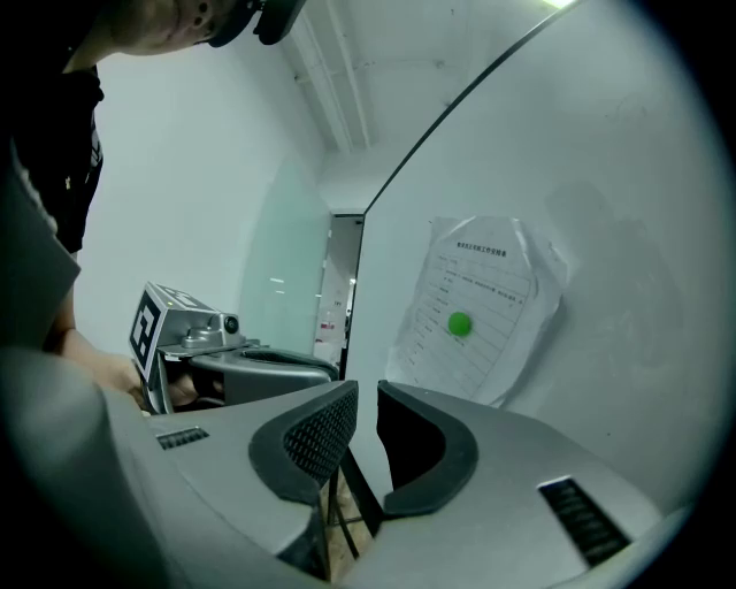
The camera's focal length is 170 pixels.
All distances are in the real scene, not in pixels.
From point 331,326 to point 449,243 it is 81.9 inches.
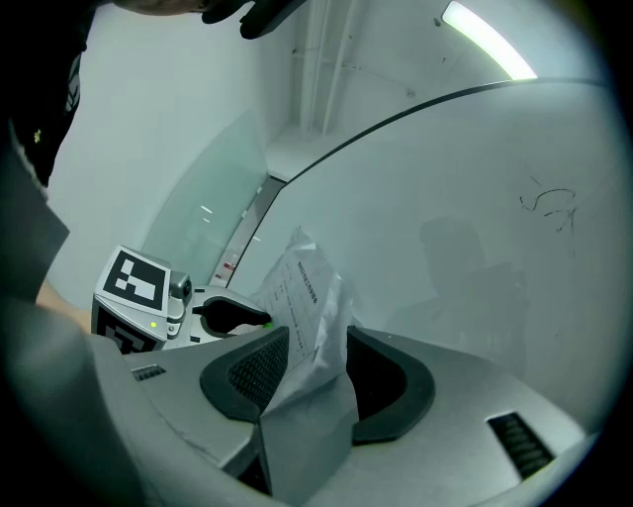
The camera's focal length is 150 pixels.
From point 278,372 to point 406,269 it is 4.5 inches.
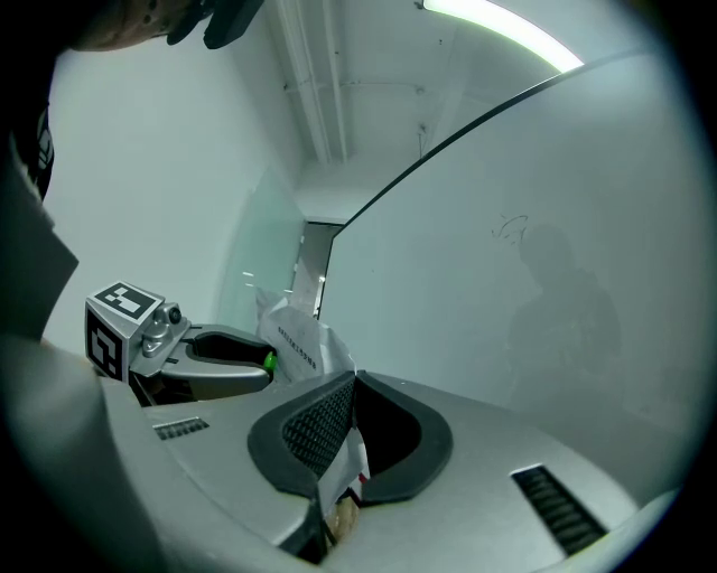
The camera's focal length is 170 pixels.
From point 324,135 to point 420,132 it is 49.6 inches.
